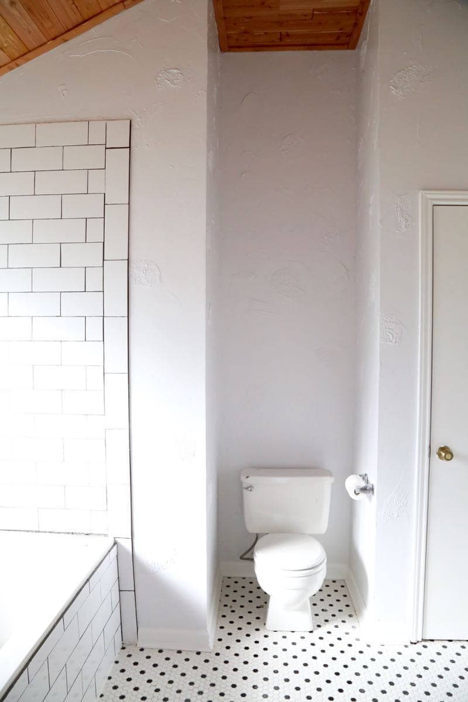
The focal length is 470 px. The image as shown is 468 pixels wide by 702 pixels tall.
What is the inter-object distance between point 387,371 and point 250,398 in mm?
797

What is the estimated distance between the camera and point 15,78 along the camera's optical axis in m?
1.96

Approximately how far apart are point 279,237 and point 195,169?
2.25 ft

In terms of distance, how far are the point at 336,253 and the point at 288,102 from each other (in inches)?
31.9

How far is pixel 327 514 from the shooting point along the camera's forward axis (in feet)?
7.77

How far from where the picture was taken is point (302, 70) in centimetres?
242

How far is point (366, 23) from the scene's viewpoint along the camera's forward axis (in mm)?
2139

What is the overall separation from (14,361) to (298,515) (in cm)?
152

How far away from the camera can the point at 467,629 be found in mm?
2035

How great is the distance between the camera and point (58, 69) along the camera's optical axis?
6.39 feet

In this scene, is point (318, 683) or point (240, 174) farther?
point (240, 174)

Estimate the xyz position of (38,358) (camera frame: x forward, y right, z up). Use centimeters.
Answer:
(200, -83, -3)

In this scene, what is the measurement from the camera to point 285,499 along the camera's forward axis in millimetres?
2352

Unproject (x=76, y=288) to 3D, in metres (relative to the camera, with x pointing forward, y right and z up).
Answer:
(1.96, -0.66, 0.26)

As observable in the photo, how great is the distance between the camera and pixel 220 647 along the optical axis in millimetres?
2008

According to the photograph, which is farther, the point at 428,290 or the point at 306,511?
the point at 306,511

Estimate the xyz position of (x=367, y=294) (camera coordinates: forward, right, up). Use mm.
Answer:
(2186, 619, 263)

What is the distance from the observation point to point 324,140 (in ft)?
7.93

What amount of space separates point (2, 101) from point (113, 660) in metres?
2.36

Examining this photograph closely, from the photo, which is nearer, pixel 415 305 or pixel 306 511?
pixel 415 305

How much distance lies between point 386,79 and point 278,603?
7.53ft
